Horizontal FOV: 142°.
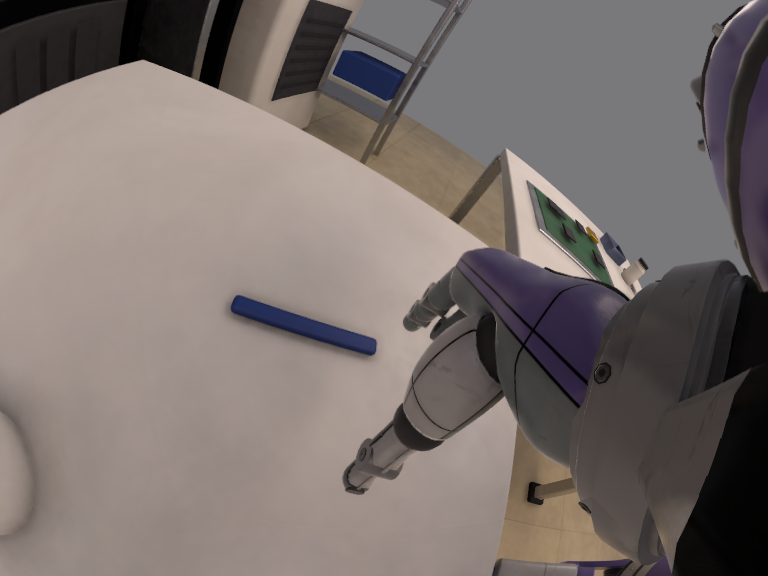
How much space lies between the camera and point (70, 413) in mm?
128

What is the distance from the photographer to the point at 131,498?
0.123m

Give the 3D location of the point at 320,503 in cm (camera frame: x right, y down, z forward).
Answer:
(-4.7, 16.0, 18.7)

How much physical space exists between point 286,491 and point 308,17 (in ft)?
5.672

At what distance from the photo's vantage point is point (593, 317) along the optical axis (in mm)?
56

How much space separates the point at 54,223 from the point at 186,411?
10.17 inches

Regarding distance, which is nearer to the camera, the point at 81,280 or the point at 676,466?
the point at 676,466

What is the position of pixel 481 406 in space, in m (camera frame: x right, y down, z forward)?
(0.030, 0.037, 0.088)

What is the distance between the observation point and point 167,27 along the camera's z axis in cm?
72.2

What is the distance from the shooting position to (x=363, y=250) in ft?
1.226

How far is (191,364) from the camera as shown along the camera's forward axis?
8.06 inches

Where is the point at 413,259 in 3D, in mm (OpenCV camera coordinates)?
(39, -38, 408)

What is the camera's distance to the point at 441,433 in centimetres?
9.7

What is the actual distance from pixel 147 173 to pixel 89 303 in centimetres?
19.1

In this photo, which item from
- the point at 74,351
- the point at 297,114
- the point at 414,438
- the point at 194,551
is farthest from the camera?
the point at 297,114

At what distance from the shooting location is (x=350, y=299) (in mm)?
319

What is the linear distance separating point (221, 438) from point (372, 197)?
38.0cm

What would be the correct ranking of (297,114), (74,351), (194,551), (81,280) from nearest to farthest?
(194,551) < (74,351) < (81,280) < (297,114)

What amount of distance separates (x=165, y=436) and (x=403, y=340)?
0.240m

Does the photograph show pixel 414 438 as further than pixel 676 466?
Yes

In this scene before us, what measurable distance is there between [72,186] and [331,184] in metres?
0.363

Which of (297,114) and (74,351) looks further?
(297,114)

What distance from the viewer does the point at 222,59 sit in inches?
37.27
